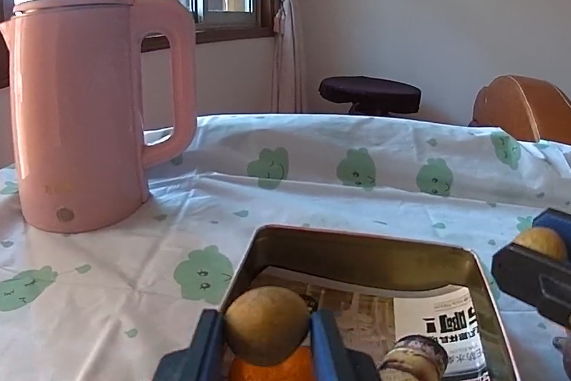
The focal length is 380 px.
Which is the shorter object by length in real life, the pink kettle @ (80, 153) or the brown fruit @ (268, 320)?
the brown fruit

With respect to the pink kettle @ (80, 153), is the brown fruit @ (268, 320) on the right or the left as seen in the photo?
right

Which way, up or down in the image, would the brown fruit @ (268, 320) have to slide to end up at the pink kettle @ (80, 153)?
up

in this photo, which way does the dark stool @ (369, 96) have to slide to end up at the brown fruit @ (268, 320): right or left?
left

